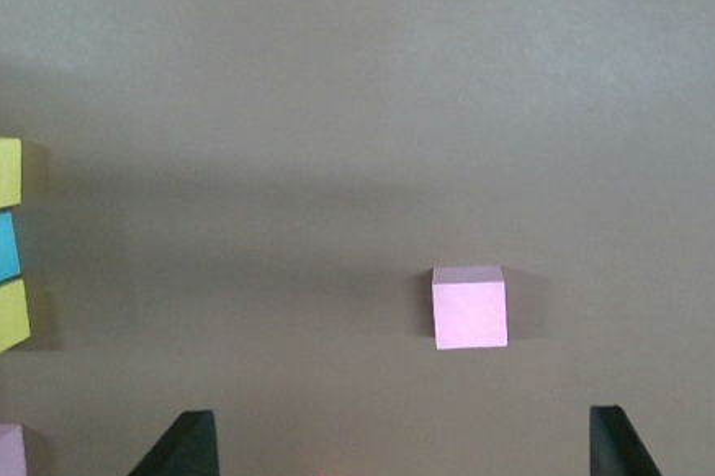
From the hand's current position, the pink block @ x=467, y=293 is to the right.
The pink block @ x=467, y=293 lies ahead of the gripper tips, along the gripper axis, by 380 mm.
